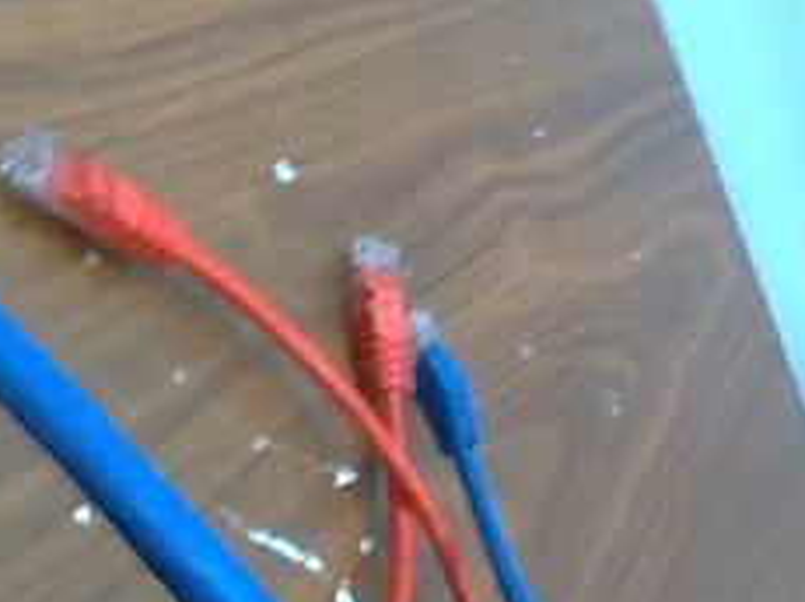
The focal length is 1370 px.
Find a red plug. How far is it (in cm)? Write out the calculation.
Location: (71, 183)
Edge pixels: (9, 143), (181, 257)
Apparent size = sqrt((181 - 9)^2 + (257 - 143)^2) = 206 px
True size: about 4.2 cm
Distance = focal length * true size / apparent size = 1370 * 4.2 / 206 = 27.9 cm
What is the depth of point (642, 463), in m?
0.52
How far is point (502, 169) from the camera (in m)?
0.48
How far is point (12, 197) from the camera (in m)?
0.28
